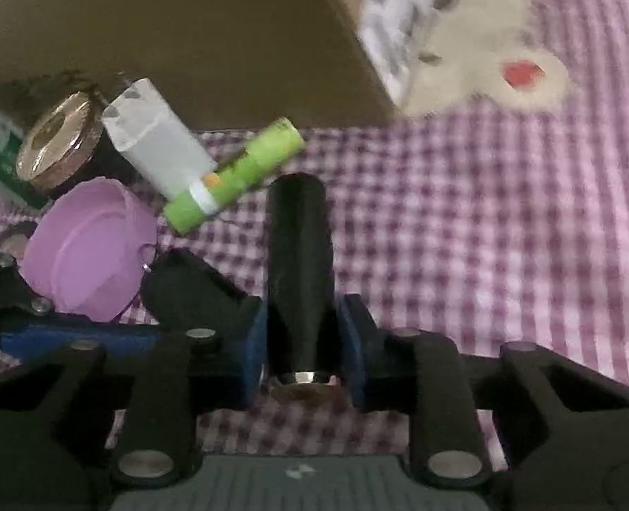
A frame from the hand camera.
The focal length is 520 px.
Can the camera see the black cylinder right now? True or false?
Answer: true
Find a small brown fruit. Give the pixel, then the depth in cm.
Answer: No small brown fruit in view, so I can't say.
What is the Euclidean distance between the spot at pixel (472, 251) and the spot at pixel (163, 0)?
Answer: They're about 16.5 cm apart.
